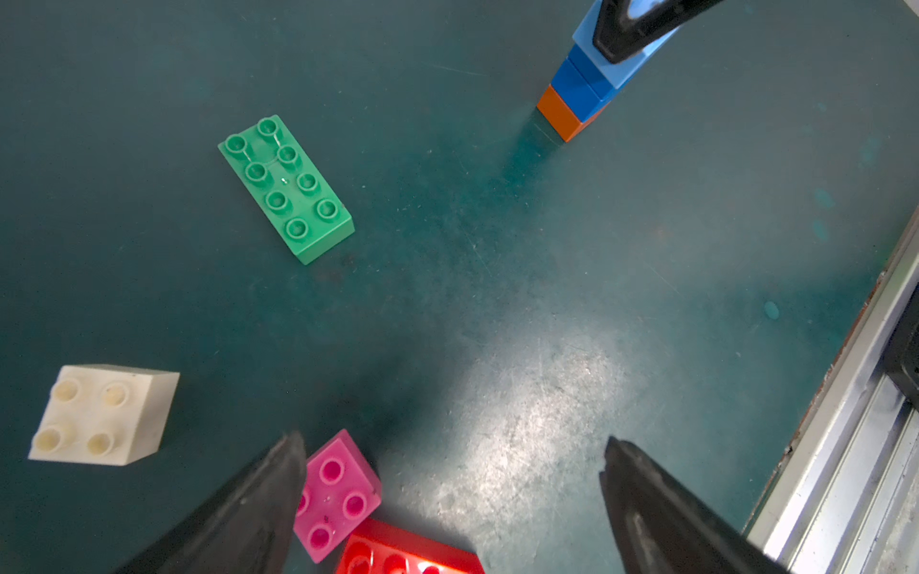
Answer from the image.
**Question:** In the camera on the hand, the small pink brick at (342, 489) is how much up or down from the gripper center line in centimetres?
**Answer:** down 4.3 centimeters

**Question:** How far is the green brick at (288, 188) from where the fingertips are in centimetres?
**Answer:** 13.5 centimeters

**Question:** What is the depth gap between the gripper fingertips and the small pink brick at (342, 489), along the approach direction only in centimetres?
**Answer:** 1.9 centimeters

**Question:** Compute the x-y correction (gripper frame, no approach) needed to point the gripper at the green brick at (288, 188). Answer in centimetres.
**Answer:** left 8.0 centimeters / up 5.5 centimeters

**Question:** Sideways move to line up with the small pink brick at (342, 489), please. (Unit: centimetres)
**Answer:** left 4.7 centimeters

